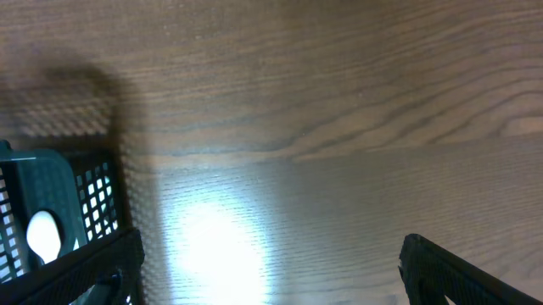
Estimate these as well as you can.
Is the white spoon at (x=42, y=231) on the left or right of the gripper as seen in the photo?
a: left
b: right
a

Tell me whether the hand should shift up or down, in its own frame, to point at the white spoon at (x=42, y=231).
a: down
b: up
a

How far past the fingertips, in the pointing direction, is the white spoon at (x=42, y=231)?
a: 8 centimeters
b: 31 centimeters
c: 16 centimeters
c

